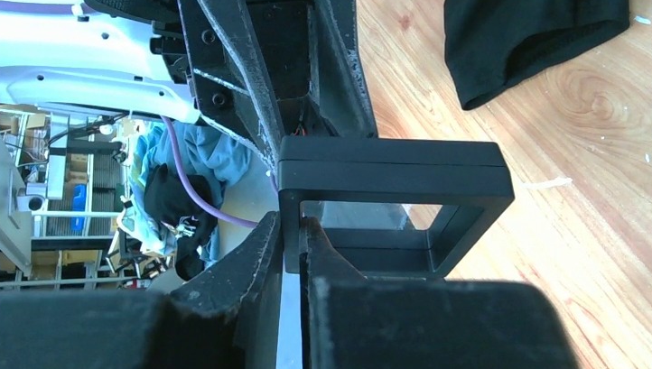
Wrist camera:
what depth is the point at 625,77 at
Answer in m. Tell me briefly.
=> Approximately 0.230m.
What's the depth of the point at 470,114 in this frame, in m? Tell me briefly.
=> Depth: 0.314m.
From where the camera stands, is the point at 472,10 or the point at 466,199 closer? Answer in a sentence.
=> The point at 466,199 is closer.
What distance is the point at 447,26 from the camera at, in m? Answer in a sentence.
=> I'd estimate 0.321m.
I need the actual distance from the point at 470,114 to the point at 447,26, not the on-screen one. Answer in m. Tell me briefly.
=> Close to 0.076m.
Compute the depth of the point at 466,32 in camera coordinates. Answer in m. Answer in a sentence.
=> Its depth is about 0.308m.
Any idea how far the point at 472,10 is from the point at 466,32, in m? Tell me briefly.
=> About 0.017m.
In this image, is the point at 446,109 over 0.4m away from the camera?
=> No.
